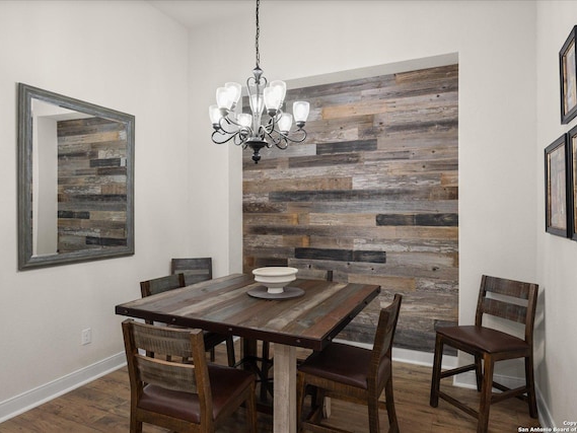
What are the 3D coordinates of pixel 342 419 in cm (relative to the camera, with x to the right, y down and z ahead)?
(34, 127, 237)

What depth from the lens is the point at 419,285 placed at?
3285 mm

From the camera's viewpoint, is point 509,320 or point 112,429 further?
point 509,320

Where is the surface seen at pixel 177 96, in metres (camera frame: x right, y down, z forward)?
(-1.12, -1.21, 3.79)

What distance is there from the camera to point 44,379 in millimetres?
2558

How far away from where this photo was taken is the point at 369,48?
3159 millimetres

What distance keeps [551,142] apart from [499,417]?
1.72 metres

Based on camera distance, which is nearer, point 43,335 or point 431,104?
point 43,335

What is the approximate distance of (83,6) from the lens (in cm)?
279

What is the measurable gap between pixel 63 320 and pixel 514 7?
3935 mm

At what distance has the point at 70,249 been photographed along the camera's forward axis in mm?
2727

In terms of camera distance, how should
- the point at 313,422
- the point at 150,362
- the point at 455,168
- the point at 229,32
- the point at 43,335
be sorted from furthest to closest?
the point at 229,32 → the point at 455,168 → the point at 43,335 → the point at 313,422 → the point at 150,362

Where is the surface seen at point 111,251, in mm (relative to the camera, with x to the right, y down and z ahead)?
(-1452, 290, 3052)

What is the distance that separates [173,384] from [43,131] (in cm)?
201

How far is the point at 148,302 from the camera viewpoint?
2096mm

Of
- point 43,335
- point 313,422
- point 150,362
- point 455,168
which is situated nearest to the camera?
point 150,362

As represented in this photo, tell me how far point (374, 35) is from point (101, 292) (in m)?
3.06

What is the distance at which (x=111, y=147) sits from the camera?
3.04 metres

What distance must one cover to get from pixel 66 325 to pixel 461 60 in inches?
139

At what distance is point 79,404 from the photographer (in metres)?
2.52

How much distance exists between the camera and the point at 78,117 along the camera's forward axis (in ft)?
9.14

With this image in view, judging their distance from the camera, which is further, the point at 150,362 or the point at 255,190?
the point at 255,190

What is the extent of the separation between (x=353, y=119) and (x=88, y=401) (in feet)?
10.1
